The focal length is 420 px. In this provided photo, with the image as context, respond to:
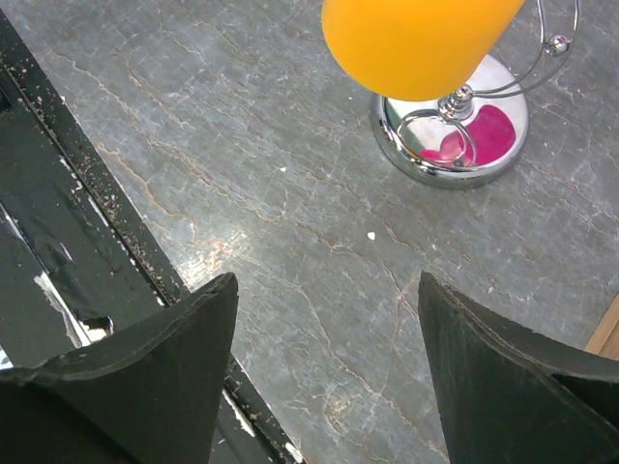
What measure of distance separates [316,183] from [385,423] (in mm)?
206

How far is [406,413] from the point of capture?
32.1cm

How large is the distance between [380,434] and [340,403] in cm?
3.8

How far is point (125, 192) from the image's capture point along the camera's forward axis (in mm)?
369

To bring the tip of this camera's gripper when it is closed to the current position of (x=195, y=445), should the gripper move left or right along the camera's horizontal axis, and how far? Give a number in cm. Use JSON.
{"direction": "left", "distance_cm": 3.5}

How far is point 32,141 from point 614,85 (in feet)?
1.832

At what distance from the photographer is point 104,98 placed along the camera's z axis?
394 millimetres

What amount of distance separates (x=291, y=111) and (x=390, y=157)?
0.101 metres

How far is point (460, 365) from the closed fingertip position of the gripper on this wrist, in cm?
6.1

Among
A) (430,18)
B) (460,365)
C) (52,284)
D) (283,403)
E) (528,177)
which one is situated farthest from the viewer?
(528,177)

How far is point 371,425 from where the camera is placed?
31.8 cm

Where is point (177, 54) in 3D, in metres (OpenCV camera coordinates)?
(-0.126, -0.171, 0.407)

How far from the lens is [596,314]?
0.342 metres

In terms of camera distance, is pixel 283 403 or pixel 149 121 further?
pixel 149 121

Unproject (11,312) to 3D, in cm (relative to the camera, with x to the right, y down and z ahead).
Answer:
(-23.3, 6.3, 33.6)

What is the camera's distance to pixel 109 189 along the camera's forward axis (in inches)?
14.58

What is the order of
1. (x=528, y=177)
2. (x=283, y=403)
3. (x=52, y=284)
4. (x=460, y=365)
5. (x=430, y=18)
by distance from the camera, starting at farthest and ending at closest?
(x=528, y=177) > (x=52, y=284) > (x=283, y=403) > (x=430, y=18) > (x=460, y=365)

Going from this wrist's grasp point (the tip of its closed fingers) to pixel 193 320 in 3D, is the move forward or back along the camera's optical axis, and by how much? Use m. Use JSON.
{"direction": "back", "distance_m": 0.045}

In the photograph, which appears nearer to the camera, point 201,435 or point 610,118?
point 201,435

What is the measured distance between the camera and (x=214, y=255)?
1.163 feet

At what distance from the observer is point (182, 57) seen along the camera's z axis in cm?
40.6

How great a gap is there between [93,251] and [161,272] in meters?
0.059

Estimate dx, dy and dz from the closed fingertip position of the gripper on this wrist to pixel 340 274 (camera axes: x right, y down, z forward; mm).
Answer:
(20, 18, 201)

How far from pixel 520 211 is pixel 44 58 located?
46.6 cm

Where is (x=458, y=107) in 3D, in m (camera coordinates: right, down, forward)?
(0.136, -0.113, 0.371)

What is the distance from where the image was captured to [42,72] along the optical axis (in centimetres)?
40.1
